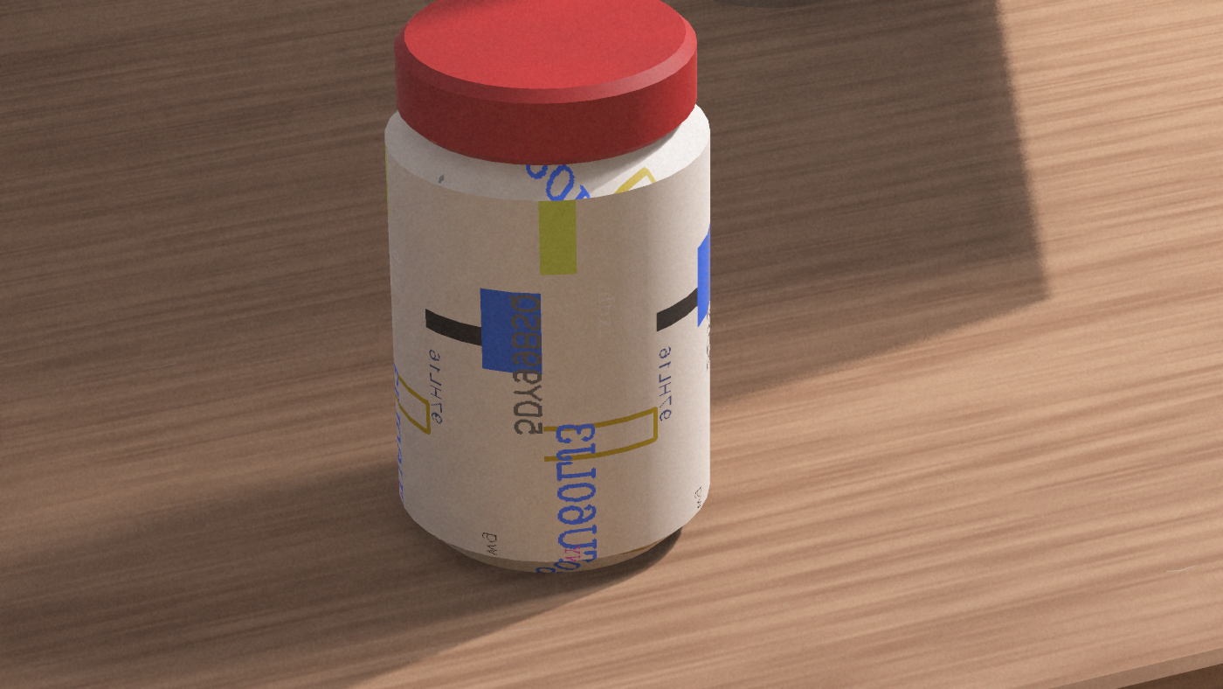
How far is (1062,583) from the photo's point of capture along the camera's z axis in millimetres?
722

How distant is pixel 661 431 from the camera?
71.6 cm

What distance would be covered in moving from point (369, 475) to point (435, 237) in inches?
3.20

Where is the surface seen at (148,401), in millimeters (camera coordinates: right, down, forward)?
(-96, 12, 791)

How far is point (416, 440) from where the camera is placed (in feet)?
2.375

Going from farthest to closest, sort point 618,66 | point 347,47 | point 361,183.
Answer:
point 347,47
point 361,183
point 618,66

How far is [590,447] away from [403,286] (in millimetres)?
46

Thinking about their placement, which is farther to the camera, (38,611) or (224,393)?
(224,393)

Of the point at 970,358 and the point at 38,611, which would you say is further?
the point at 970,358

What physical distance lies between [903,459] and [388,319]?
124 mm

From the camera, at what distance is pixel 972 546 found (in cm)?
73.5

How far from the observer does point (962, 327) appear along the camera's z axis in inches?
32.14

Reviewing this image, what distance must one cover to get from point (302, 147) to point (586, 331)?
220 mm

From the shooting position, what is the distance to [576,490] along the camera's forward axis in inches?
28.07

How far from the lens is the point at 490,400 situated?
0.706 m

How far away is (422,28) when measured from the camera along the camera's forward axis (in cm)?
70.5

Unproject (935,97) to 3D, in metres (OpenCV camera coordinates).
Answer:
(0.078, -0.060, 0.924)

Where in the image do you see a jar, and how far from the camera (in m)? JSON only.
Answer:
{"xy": [549, 278], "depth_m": 0.692}
